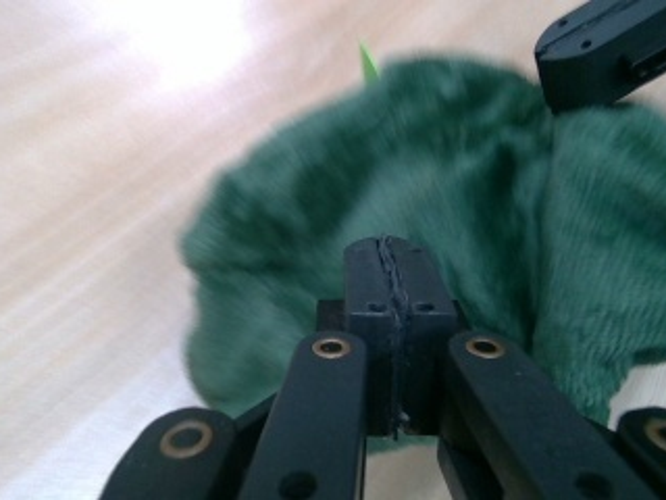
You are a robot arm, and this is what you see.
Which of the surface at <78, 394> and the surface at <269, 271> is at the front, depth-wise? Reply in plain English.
Looks like the surface at <269, 271>.
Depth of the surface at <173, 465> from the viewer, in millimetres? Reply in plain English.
I'd say 53 mm.
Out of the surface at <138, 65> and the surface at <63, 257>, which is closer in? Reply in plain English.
The surface at <63, 257> is nearer the lens.
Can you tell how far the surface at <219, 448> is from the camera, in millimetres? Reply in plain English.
Roughly 56 mm from the viewpoint.
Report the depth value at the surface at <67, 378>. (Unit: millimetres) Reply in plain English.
About 165 mm.
